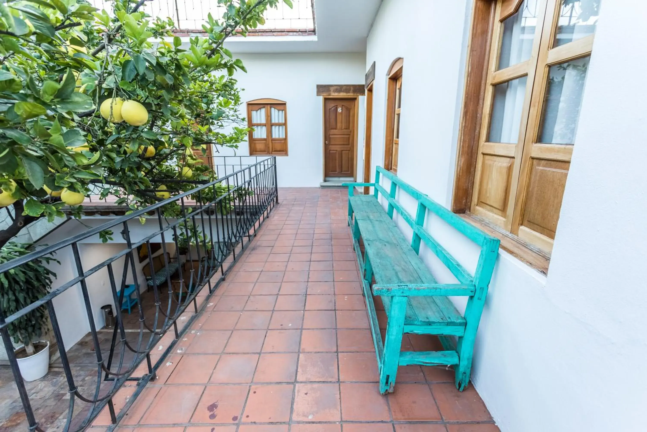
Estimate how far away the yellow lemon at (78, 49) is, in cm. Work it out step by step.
Opposite edges: (67, 51), (86, 48)
True size ≈ 7.2 cm
Size in pixels = √((86 - 67)² + (51 - 48)²) = 19 px
Focal length ≈ 290 px
Distance from the camera = focal length · true size / size in pixels = 290 · 7.2 / 19 = 109.9 cm
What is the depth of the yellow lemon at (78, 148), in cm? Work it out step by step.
Opposite edges: (68, 149), (88, 145)
True size ≈ 8.9 cm
Size in pixels = √((88 - 68)² + (149 - 145)²) = 20 px
Distance from the camera = focal length · true size / size in pixels = 290 · 8.9 / 20 = 129.1 cm
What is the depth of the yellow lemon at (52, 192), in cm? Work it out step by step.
Opposite edges: (43, 188), (61, 193)
True size ≈ 8.9 cm
Size in pixels = √((61 - 43)² + (193 - 188)²) = 19 px
Distance from the camera = focal length · true size / size in pixels = 290 · 8.9 / 19 = 135.8 cm
